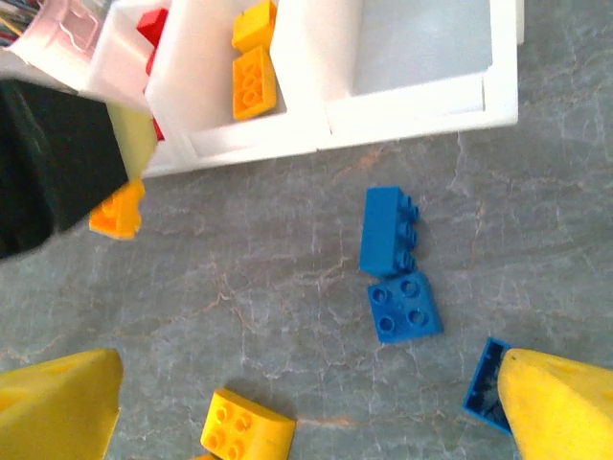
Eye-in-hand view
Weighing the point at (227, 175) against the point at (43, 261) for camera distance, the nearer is the point at (227, 175).
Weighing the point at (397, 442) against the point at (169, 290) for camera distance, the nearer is the point at (397, 442).
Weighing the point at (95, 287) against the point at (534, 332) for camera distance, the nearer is the point at (534, 332).
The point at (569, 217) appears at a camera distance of nineteen centimetres.
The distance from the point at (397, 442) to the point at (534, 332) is nine centimetres.
